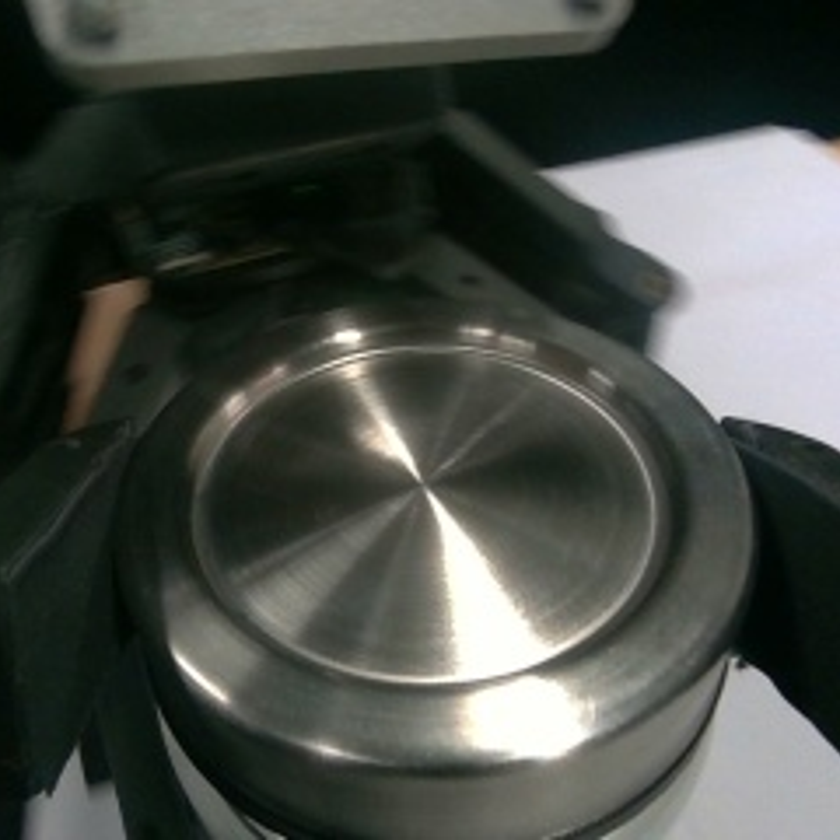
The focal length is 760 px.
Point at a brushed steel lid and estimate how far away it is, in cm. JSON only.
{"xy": [435, 526], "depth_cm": 7.6}
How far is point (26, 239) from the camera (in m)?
0.119
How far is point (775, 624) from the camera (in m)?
0.081
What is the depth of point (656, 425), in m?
0.082
